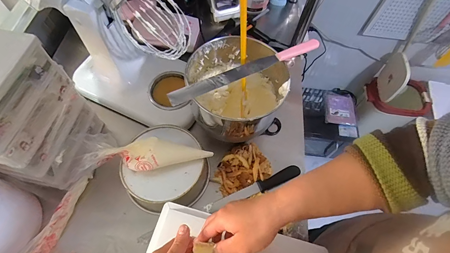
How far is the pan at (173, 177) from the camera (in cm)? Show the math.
Edge pixels: (119, 169), (210, 169)
Real span across the view ≈ 21.4 cm
Apparent span = 210 - 119 = 91 px
Focal length ≈ 250 px
Depth = focal length × real span / apparent span = 250 × 21.4 / 91 = 58.8 cm
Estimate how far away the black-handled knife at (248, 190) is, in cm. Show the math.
Edge pixels: (207, 211), (300, 168)
Real span across the view ≈ 25.4 cm
Apparent span = √((300 - 207)² + (211 - 168)²) = 102 px
Depth = focal length × real span / apparent span = 250 × 25.4 / 102 = 62.3 cm
